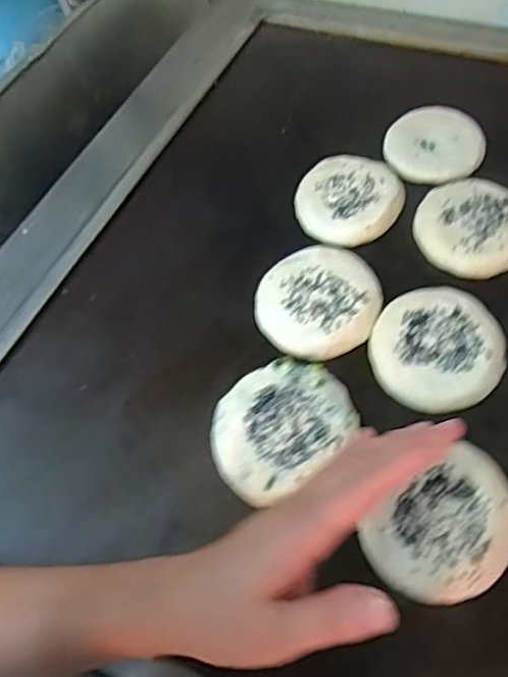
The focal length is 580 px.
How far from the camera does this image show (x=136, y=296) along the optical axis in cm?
62.5

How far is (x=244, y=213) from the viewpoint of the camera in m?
0.648

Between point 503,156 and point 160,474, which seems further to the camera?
point 503,156

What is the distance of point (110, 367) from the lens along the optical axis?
58.6 cm

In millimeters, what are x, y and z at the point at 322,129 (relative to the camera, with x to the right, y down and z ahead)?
(86, -256, 683)

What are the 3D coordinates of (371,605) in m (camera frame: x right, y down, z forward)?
(0.051, 0.111, 0.245)

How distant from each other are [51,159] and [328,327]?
1.540 feet

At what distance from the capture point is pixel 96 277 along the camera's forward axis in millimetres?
645

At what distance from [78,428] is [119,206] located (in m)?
0.271

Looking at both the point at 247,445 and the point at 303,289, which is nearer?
the point at 247,445

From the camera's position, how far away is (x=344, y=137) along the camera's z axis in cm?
66.3

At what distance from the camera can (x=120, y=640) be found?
30.7 centimetres

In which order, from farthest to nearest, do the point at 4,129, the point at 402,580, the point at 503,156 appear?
the point at 4,129 > the point at 503,156 > the point at 402,580

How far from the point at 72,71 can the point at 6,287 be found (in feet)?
1.094

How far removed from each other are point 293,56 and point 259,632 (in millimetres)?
753

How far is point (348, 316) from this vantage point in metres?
0.535

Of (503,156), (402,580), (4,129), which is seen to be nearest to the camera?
(402,580)

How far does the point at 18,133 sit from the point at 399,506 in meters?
0.646

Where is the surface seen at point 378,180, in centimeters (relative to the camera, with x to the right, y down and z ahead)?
(13.9, -17.5, 61.2)

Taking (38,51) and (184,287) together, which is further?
(38,51)

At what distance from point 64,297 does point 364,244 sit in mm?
325

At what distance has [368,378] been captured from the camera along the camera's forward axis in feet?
1.703

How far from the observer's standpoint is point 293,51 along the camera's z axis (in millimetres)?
804
